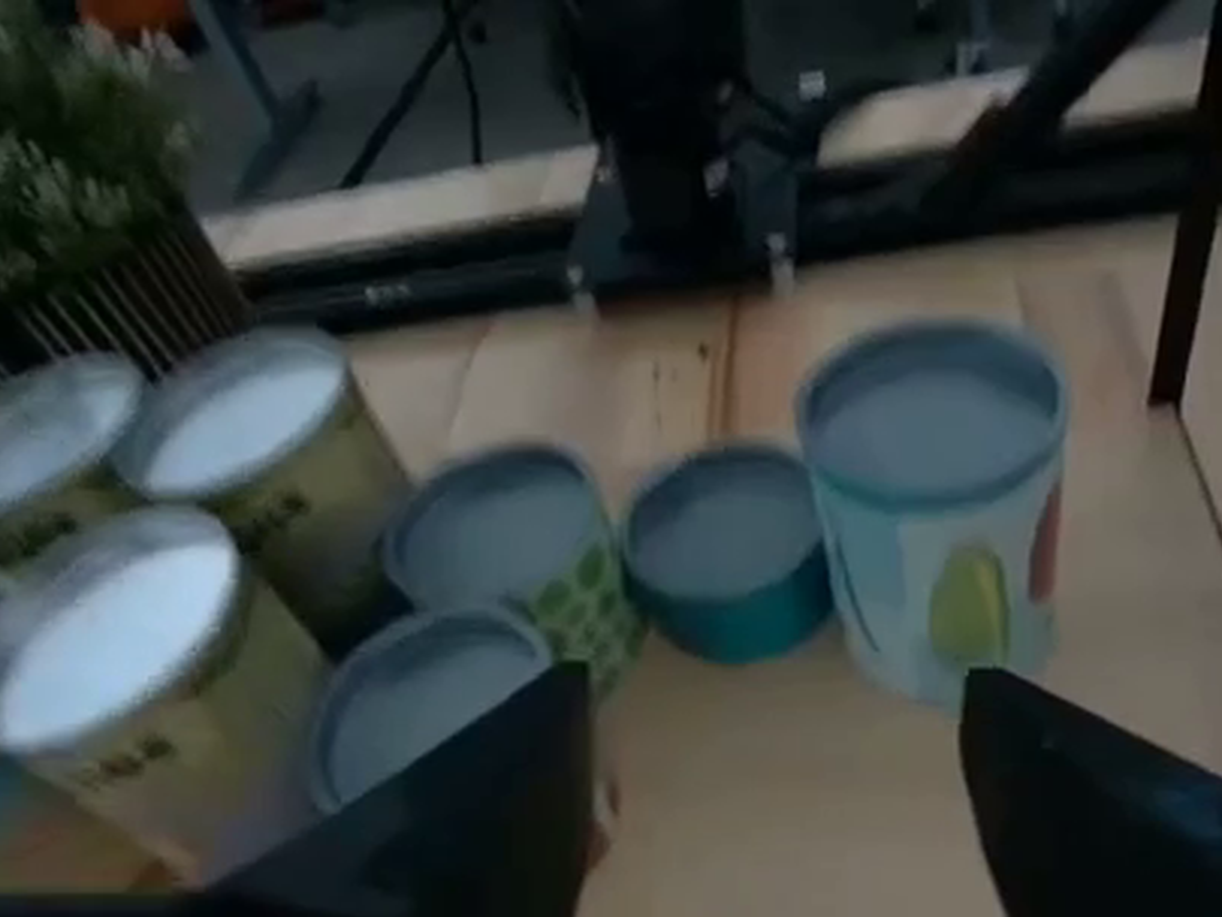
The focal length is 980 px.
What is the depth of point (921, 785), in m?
0.260
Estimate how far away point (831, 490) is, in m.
0.232
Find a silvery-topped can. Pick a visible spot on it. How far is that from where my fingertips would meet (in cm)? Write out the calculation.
Where the fingertips would meet: at (800, 722), depth ≈ 11.0 cm
Silvery-topped can: at (257, 441), depth ≈ 26.3 cm
Ahead = object depth - fingertip depth = 26.3 - 11.0 = 15.3 cm
Right of the fingertips ≈ -13.2 cm
Down from the fingertips ≈ -4.9 cm
Straight-line distance = √(ahead² + right² + down²) = √(15.3² + (-13.2)² + (-4.9)²) = 20.8 cm
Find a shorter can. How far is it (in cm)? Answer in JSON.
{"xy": [28, 484], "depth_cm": 26.7}
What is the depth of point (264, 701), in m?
0.234
